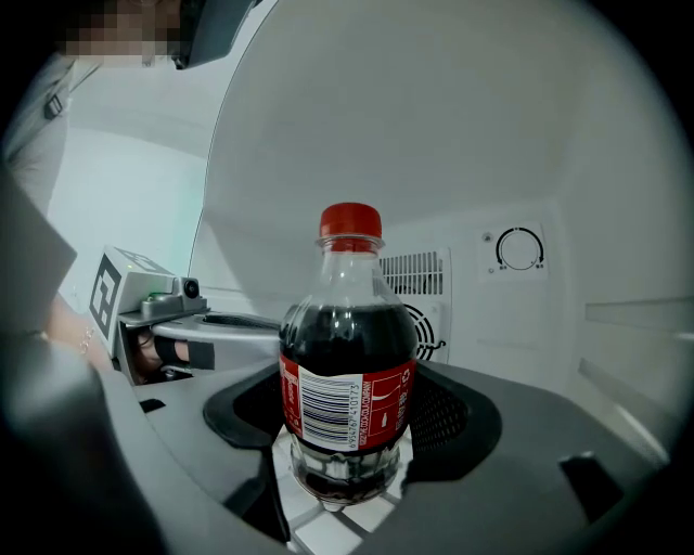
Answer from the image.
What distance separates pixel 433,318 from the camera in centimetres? The depth of pixel 433,318 is 15.6 cm.
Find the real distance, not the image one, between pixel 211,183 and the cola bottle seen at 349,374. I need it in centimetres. A straight line from pixel 211,183 to the cola bottle seen at 349,374 would be 20.5 cm long.
